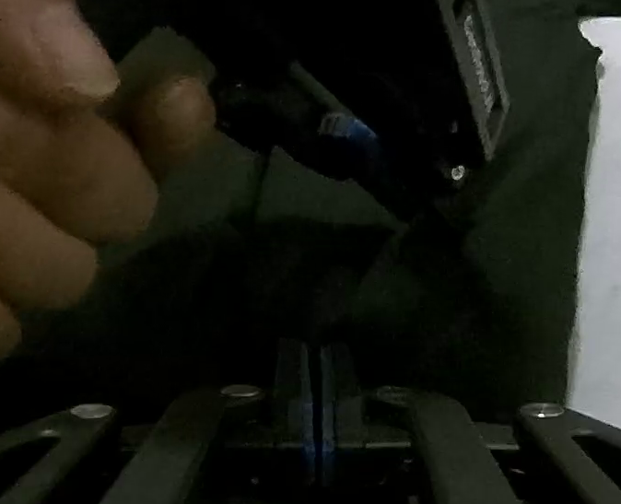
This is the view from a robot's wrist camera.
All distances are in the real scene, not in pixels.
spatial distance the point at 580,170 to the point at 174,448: 23 cm
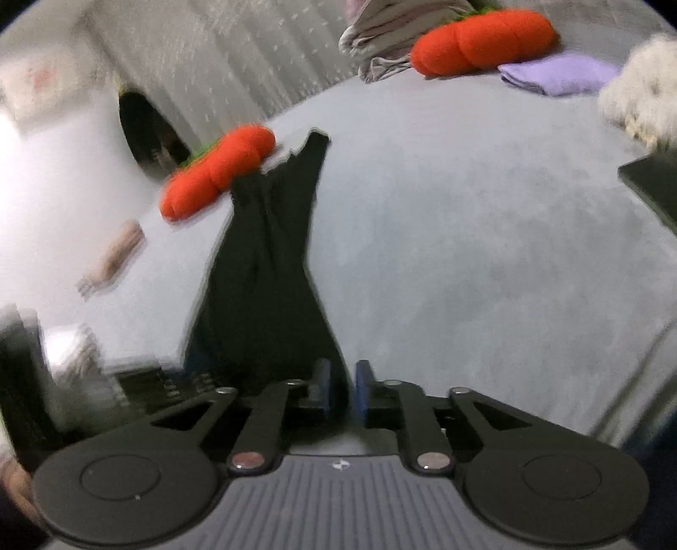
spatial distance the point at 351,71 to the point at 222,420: 272 cm
